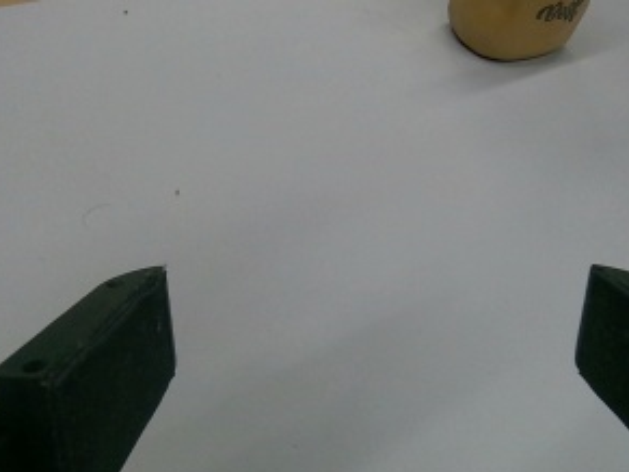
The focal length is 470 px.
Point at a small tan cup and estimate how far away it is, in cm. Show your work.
Position in the image: (513, 29)
Opposite edges: (454, 30), (571, 30)
Span in pixels = 571 - 454 = 117 px
Physical span ≈ 7.1 cm
Depth = focal length × physical span / span in pixels = 470 × 7.1 / 117 = 28.5 cm
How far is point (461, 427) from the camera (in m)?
0.16
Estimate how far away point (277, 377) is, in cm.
16.7
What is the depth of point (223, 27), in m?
0.30
